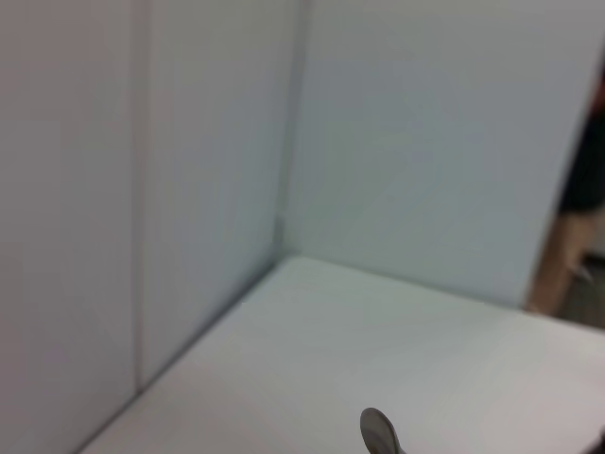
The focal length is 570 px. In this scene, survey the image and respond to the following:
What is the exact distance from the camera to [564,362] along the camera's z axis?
29.06 inches

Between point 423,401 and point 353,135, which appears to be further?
point 353,135

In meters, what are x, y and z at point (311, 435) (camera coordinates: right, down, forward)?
(0.016, 0.210, 0.590)

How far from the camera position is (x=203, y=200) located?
2.170ft

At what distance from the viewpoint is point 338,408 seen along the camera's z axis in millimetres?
630

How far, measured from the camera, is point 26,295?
45.1cm

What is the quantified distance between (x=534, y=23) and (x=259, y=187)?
0.405 meters

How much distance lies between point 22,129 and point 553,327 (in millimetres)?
717

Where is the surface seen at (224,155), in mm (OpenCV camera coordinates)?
(-85, -88, 684)

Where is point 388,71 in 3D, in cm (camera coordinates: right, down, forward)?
(12.5, -21.5, 78.7)

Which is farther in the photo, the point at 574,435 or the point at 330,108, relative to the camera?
the point at 330,108

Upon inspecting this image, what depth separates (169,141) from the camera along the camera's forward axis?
22.14 inches

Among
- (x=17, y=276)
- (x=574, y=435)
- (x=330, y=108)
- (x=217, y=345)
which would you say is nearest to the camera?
(x=17, y=276)

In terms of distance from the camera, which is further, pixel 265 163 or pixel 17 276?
pixel 265 163

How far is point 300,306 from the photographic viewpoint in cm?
80.9

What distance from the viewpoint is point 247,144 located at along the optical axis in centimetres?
73.8

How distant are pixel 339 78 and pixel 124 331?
18.06 inches

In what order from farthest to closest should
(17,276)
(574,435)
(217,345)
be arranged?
1. (217,345)
2. (574,435)
3. (17,276)

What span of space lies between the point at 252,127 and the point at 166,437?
384 millimetres

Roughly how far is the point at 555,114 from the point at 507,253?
0.205 m

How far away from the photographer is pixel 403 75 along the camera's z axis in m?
0.781

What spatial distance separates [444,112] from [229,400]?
0.465 m

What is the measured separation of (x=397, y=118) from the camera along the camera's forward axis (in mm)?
807
